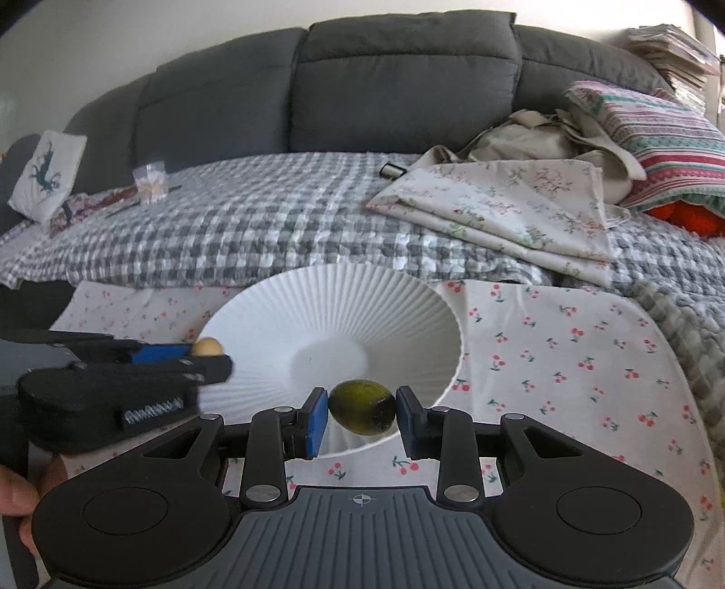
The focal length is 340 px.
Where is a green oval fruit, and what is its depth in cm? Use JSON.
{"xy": [363, 407], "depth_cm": 13.2}
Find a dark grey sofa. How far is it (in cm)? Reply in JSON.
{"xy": [385, 82], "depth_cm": 68.3}
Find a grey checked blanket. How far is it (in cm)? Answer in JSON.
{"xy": [254, 231], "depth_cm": 40.2}
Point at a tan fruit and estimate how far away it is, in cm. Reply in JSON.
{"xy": [207, 347], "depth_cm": 20.4}
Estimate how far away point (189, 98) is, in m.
0.787
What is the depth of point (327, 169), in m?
0.642
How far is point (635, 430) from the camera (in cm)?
18.4
